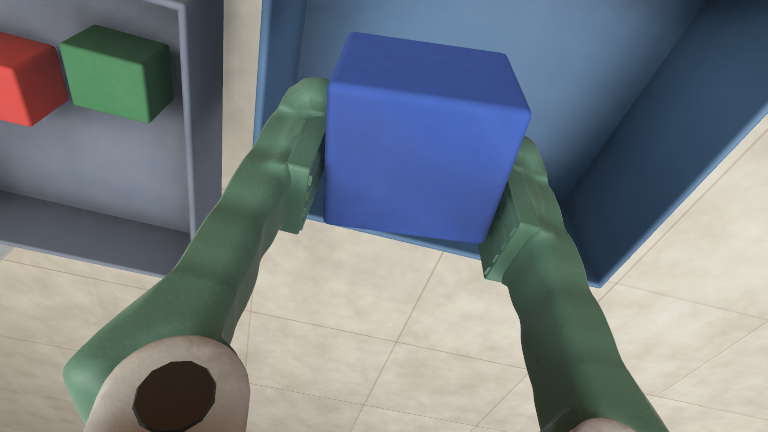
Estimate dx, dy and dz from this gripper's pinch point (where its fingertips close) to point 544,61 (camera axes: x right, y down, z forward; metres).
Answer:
(0.081, -0.065, 0.102)

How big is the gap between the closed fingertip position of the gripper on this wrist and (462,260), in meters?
1.318

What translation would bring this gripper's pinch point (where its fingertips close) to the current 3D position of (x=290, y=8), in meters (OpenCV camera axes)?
(-0.049, -0.070, 0.053)

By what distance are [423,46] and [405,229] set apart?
0.157 feet

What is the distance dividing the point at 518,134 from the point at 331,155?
42 millimetres

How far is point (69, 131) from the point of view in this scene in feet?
0.944

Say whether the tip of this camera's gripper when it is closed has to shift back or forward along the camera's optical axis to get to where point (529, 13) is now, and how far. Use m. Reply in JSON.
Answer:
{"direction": "forward", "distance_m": 0.086}

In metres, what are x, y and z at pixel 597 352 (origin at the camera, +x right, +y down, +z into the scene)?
(0.040, 0.026, 0.081)

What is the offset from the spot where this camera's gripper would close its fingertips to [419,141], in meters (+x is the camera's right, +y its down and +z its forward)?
(0.000, 0.004, -0.039)

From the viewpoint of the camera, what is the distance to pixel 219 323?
6.7 centimetres

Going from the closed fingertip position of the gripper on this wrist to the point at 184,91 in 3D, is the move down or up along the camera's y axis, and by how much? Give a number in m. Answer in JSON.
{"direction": "up", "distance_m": 0.041}

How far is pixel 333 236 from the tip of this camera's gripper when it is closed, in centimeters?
126.6

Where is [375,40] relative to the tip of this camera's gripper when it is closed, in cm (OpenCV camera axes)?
(-1.0, -2.5, -2.3)

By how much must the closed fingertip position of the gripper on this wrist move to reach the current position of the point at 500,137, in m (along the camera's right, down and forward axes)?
(0.018, 0.004, -0.041)

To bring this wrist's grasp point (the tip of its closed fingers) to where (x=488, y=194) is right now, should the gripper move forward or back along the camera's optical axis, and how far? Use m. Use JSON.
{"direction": "back", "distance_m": 0.031}

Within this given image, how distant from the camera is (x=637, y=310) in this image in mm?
1523

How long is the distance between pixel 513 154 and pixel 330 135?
41 millimetres

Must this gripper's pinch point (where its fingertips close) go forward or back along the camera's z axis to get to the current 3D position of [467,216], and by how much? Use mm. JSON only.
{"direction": "back", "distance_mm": 26}

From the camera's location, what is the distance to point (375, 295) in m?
1.569

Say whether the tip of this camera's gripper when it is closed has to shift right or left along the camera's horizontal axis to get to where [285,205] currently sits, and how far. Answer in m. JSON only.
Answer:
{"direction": "left", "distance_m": 0.031}
